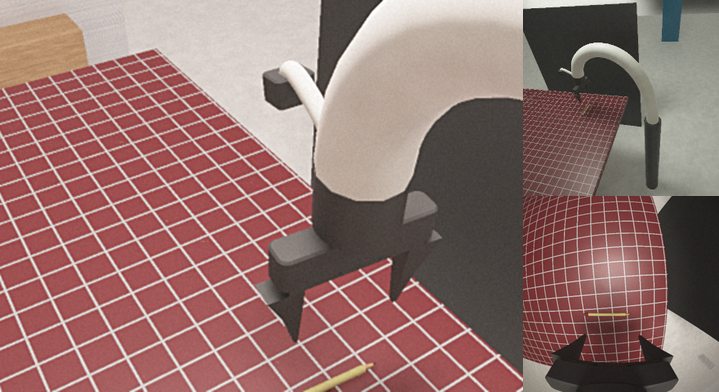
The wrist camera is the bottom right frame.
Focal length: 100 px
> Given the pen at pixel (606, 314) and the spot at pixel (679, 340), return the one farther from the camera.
The spot at pixel (679, 340)
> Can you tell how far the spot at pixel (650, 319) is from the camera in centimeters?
25.9 cm
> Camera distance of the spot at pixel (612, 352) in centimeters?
26.7 cm
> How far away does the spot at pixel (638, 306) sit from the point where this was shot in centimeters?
25.0 cm
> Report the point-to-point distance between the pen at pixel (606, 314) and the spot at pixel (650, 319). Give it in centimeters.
11.7 cm
